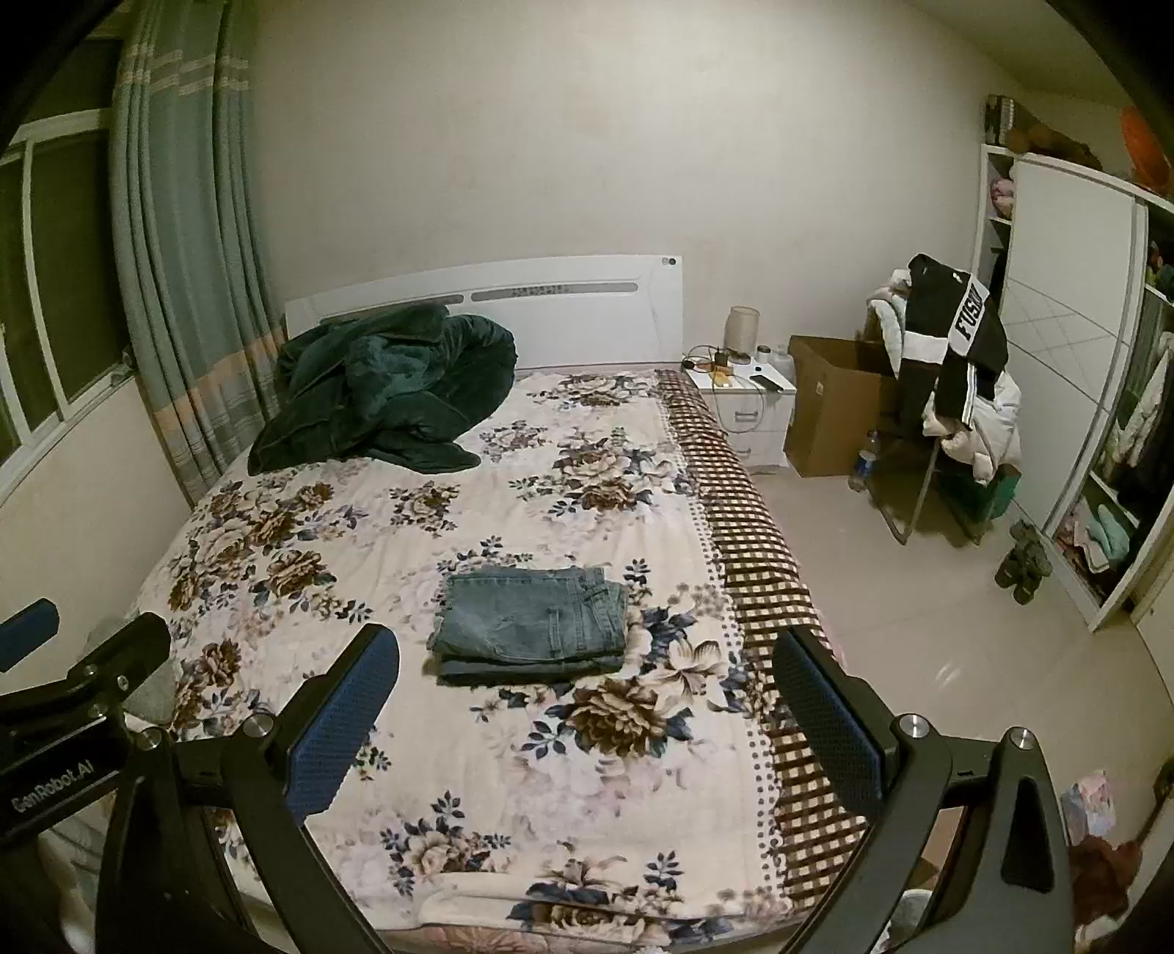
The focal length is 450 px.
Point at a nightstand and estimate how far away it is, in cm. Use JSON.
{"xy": [749, 404], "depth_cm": 182.7}
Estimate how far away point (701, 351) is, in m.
1.988
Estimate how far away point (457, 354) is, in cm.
163.8
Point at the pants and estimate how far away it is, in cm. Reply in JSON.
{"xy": [533, 617], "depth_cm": 80.0}
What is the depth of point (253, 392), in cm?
169.1
